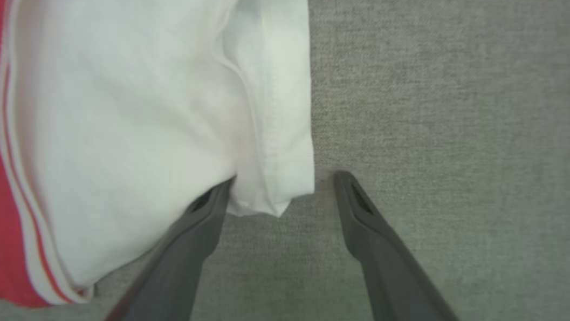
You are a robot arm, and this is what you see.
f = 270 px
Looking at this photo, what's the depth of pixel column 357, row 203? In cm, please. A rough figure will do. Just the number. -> 9
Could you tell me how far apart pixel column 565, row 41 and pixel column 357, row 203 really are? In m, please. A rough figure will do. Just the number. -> 0.10
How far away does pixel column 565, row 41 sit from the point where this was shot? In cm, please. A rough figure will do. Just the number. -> 9
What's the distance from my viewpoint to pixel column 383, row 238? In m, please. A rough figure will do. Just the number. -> 0.07
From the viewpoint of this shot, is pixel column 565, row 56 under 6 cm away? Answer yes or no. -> no
